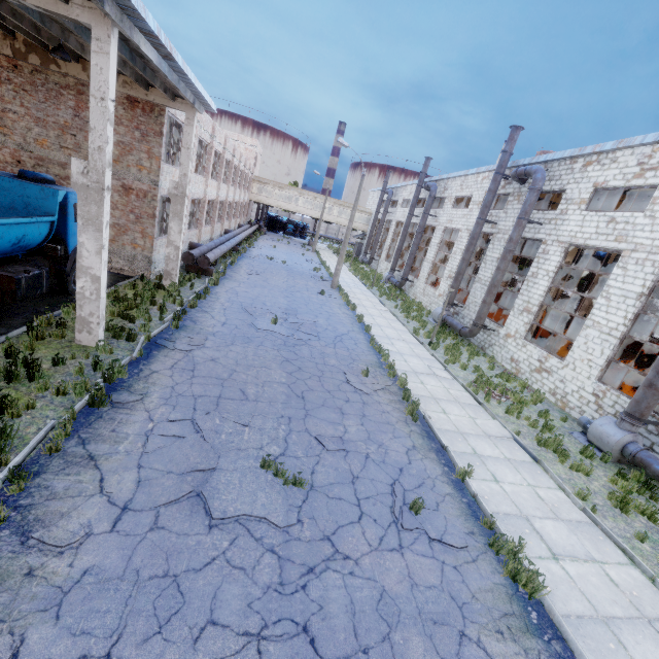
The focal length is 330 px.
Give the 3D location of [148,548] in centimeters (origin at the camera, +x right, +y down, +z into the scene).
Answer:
(-265, 321, 484)

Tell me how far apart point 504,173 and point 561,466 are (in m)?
18.0

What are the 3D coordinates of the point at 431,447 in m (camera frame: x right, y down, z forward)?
(2.84, 3.27, 9.14)

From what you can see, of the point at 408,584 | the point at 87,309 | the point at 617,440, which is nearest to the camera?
the point at 408,584

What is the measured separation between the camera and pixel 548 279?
656 inches

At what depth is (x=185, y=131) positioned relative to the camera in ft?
45.3

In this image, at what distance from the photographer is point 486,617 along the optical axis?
517 centimetres

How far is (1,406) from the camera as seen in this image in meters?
6.30

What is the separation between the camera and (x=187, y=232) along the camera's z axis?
21.4 meters

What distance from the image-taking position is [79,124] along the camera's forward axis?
1391 centimetres

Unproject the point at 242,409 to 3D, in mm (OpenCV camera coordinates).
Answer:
(-2253, 2066, 8531)

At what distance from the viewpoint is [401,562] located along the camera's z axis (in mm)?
5660

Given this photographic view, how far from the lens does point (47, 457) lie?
19.0 ft

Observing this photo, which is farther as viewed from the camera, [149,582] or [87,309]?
[87,309]

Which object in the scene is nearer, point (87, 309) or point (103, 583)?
point (103, 583)

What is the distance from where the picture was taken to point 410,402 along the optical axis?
11.0 m

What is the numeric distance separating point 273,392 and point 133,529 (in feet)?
16.3

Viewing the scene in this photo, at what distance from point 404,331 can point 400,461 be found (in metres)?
12.4

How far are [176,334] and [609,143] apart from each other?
65.4ft

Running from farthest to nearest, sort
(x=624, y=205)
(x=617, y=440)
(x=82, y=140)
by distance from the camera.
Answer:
(x=624, y=205) → (x=82, y=140) → (x=617, y=440)

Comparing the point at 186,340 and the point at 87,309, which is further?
the point at 186,340

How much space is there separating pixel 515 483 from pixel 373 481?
4.13m

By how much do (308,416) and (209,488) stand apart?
3.48 metres
